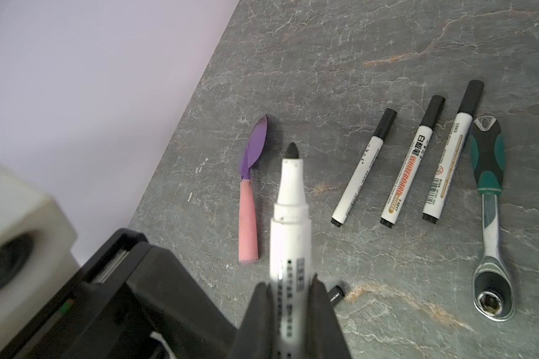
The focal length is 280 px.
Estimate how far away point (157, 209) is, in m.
0.559
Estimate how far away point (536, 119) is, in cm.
24.2
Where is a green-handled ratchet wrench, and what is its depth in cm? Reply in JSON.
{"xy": [493, 299], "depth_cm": 19.9}
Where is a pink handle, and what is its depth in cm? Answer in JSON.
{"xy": [247, 223], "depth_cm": 37.3}
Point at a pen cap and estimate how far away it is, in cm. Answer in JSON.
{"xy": [390, 114], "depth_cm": 32.1}
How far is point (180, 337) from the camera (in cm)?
10.7
